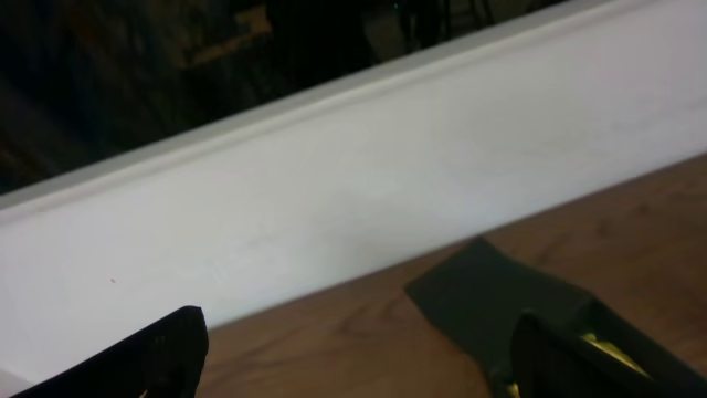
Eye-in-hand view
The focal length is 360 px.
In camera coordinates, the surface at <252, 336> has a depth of 28.4 inches.
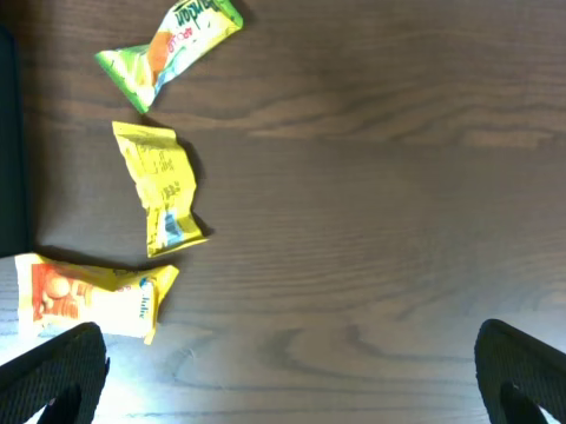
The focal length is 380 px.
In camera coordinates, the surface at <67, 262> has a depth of 12.6 inches.
